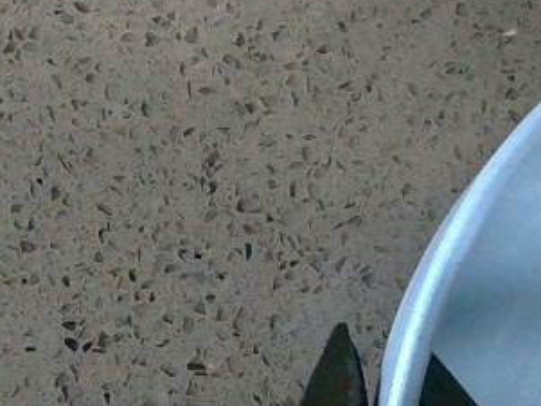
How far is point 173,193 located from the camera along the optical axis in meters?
0.138

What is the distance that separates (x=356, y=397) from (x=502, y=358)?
0.059 meters

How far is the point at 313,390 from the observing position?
82mm

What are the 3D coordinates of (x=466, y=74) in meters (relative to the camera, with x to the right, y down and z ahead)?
(0.042, -0.027, 0.150)

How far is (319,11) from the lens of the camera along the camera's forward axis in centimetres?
15.0

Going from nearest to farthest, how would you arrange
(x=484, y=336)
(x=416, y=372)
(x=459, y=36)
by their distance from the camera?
(x=416, y=372) < (x=484, y=336) < (x=459, y=36)

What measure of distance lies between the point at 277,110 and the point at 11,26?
54 millimetres

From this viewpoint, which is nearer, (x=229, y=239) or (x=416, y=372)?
(x=416, y=372)

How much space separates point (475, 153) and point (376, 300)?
0.037 meters

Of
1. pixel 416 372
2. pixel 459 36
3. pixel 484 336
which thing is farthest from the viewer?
pixel 459 36

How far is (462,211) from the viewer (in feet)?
0.285

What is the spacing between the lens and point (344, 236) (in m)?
0.140

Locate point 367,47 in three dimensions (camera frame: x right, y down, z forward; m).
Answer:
(0.020, -0.033, 0.149)

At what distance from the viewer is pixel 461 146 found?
14.6 cm

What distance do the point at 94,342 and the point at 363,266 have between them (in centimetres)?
5.2

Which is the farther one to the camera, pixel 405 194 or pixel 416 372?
pixel 405 194

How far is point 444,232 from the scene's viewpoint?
87 millimetres

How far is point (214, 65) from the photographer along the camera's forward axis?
14.5cm

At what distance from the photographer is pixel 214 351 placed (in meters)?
0.133

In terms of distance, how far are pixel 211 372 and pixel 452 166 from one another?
0.206 ft

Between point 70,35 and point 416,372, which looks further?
point 70,35

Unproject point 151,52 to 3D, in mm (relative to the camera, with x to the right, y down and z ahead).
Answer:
(-23, -30, 144)
